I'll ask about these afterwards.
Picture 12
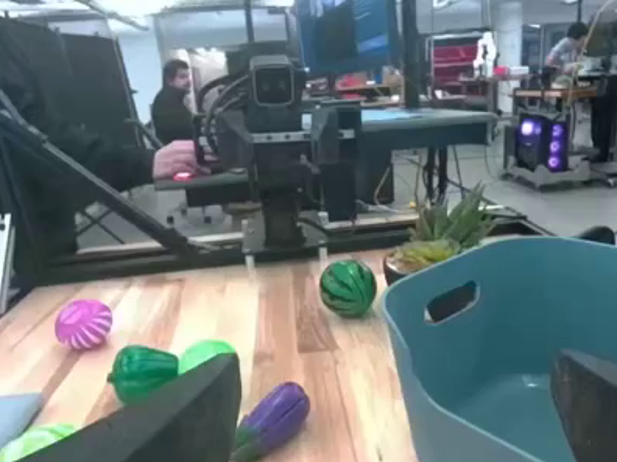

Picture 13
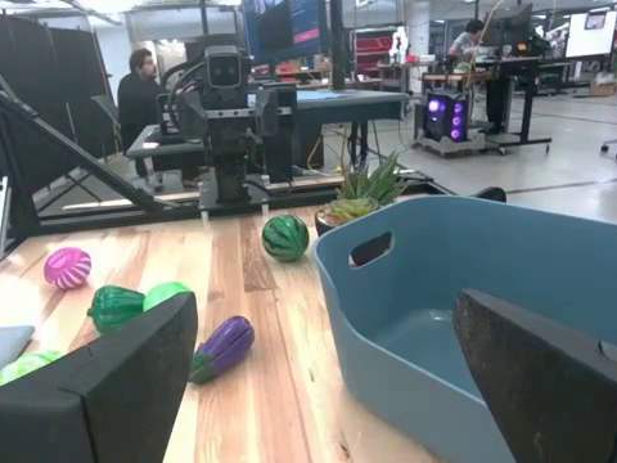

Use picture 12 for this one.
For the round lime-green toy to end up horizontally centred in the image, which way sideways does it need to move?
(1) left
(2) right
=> 2
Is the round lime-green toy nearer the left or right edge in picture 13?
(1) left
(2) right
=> 1
